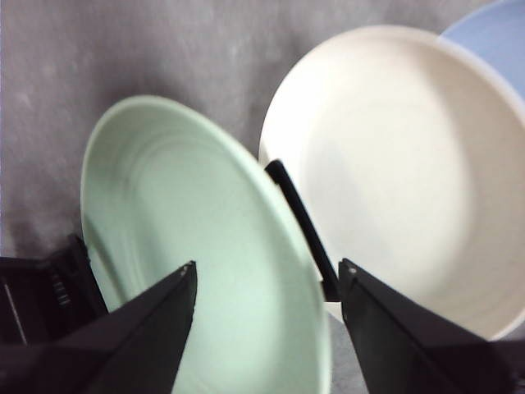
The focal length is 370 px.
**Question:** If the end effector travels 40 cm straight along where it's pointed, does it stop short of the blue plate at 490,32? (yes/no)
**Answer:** no

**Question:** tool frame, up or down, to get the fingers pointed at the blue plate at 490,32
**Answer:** For pointing at the blue plate at 490,32, the required vertical shift in the tool frame is up.

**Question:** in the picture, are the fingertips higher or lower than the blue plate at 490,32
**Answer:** The fingertips are lower in the picture.

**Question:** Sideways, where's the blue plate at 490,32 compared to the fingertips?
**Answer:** Measured sideways from the fingers, the position of the blue plate at 490,32 is 17.4 cm to the right.

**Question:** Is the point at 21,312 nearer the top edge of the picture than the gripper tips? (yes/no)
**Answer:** No.

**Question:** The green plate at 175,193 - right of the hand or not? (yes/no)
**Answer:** no

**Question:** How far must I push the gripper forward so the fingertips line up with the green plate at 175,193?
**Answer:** In the pointing direction, the distance still to close between the jaws and the green plate at 175,193 is 8.5 cm.

